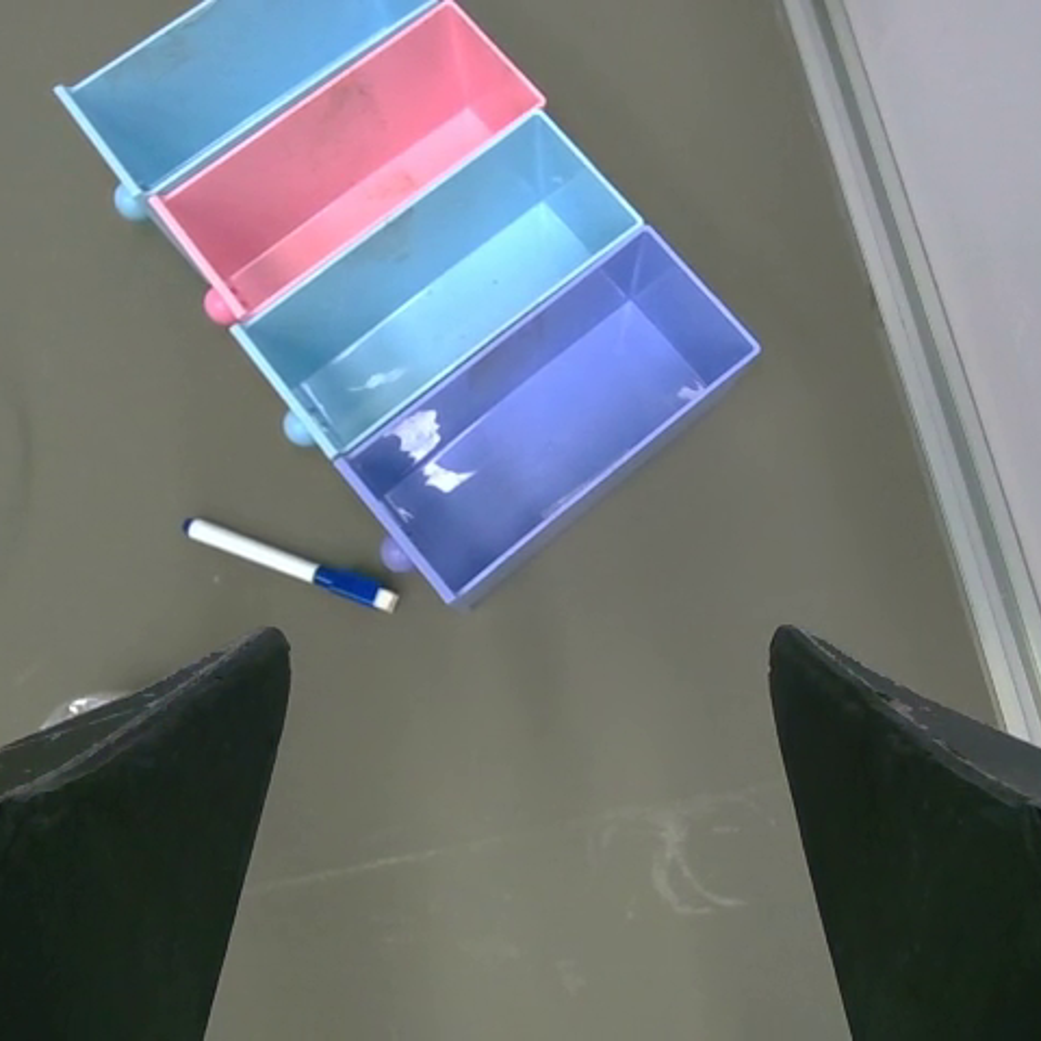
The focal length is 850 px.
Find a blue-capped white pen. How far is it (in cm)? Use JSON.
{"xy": [343, 584], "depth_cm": 40.0}
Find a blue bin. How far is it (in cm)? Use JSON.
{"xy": [406, 304], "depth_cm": 43.3}
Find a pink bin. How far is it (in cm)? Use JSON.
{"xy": [387, 129], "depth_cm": 42.9}
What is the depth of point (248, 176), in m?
0.395
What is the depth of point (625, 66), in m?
0.465
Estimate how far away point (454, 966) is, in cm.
37.5
